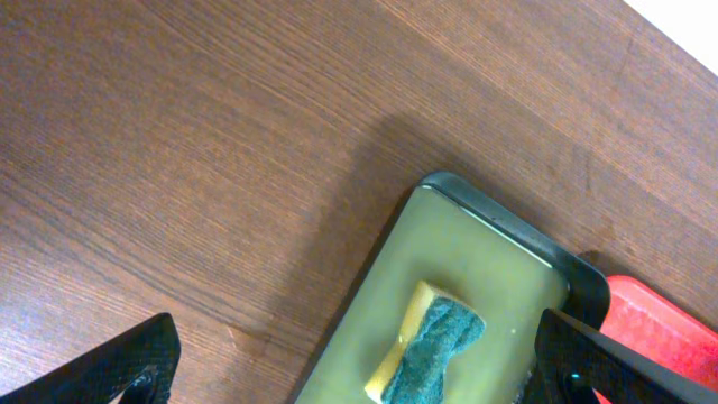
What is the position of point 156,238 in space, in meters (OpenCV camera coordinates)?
(-0.140, 0.025, 0.249)

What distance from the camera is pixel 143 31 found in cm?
25.0

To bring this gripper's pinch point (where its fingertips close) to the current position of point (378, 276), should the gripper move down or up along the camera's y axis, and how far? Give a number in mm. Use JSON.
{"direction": "down", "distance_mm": 23}

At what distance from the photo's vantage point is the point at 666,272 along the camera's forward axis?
0.351 m

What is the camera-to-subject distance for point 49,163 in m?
0.235

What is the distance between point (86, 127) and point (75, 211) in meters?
0.056

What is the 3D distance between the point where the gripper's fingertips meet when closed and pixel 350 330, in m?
0.191

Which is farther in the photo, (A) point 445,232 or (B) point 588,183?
(B) point 588,183

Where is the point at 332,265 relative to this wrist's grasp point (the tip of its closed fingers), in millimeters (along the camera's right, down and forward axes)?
(-19, 14, 181)

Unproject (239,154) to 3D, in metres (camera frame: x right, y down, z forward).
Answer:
(-0.086, -0.035, 0.263)

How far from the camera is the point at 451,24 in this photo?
303 millimetres

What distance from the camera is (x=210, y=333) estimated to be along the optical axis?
25.6 centimetres

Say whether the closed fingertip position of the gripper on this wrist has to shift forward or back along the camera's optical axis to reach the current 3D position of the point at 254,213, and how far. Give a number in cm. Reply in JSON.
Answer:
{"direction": "forward", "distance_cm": 16.9}

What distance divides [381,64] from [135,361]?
0.866ft

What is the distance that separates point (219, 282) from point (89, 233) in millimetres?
90

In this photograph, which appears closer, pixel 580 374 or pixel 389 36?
pixel 580 374

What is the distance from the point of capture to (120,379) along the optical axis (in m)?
0.073

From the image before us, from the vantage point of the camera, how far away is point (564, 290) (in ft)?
1.037

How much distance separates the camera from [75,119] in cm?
23.9

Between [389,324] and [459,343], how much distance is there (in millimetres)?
53

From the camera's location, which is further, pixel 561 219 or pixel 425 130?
pixel 561 219

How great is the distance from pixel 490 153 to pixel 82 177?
305 mm

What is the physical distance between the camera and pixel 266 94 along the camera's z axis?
268 millimetres

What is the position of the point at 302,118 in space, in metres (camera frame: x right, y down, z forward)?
(-0.043, -0.063, 0.274)

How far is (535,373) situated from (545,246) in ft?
0.358

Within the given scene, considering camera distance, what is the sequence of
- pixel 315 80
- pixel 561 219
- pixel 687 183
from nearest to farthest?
pixel 315 80
pixel 561 219
pixel 687 183

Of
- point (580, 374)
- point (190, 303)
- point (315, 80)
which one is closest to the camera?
point (580, 374)
